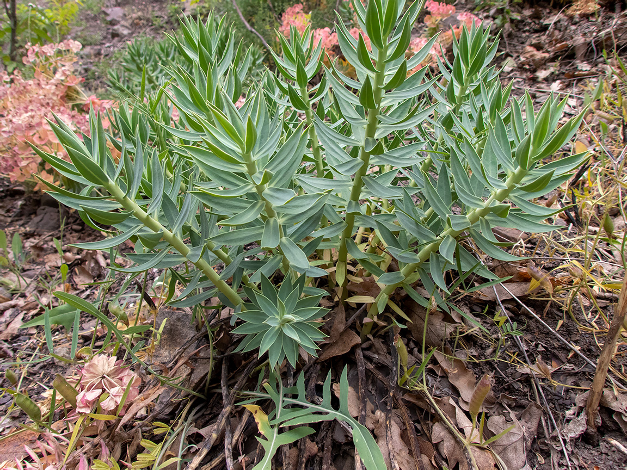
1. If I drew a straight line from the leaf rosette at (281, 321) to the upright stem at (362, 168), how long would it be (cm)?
15.2 centimeters
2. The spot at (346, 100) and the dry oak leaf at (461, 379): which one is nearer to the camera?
the spot at (346, 100)
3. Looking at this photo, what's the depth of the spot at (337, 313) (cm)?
47.5 centimeters
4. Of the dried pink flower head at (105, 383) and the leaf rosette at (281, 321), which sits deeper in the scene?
the dried pink flower head
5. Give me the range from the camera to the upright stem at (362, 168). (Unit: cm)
39.3 centimeters
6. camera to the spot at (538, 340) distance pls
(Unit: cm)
49.2 centimeters
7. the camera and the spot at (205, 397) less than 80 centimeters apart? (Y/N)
Y
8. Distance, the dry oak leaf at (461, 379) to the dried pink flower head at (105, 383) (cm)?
36.0 centimeters
